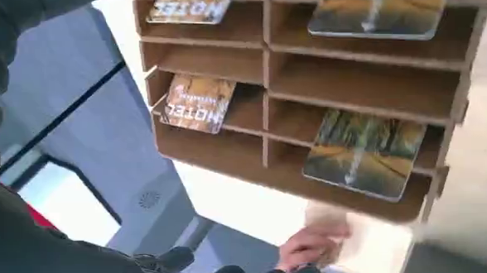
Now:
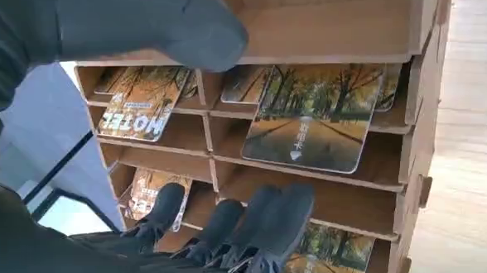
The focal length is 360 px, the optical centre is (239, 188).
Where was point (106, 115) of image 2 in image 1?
[157, 4]
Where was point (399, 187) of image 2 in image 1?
[465, 66]
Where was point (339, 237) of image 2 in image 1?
[388, 131]
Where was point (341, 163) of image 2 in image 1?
[416, 28]
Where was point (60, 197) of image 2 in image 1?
[48, 163]
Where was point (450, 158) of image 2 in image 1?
[482, 89]
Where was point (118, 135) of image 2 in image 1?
[172, 20]
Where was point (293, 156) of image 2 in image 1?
[365, 27]
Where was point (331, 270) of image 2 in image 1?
[379, 161]
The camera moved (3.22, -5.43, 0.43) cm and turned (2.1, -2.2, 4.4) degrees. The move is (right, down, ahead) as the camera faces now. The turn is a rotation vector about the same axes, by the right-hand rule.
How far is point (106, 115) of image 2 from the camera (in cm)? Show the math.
Match in image 1: (157, 4)
Lens distortion: small
Corrected for the turn = (157, 4) rotated by (-2.1, 2.2, -4.4) degrees = (160, 28)
Shift in y = 28 - 115 = -87 px
Pixels from centre = 28 - 188 = -160 px
Depth = (focal length · move down - pixels from centre · move ahead) / shift = (360 · (-5.43) - (-160) · 0.43) / (-87) = (-1954.8 - (-68.8)) / (-87) = -1886 / (-87) = 21.7 cm
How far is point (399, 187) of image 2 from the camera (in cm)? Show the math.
Match in image 1: (465, 66)
Lens distortion: small
Corrected for the turn = (465, 66) rotated by (-2.1, 2.2, -4.4) degrees = (472, 60)
Shift in y = 60 - 187 = -127 px
Pixels from centre = 60 - 188 = -128 px
Depth = (focal length · move down - pixels from centre · move ahead) / shift = (360 · (-5.43) - (-128) · 0.43) / (-127) = (-1954.8 - (-55.04)) / (-127) = -1899.76 / (-127) = 15.0 cm
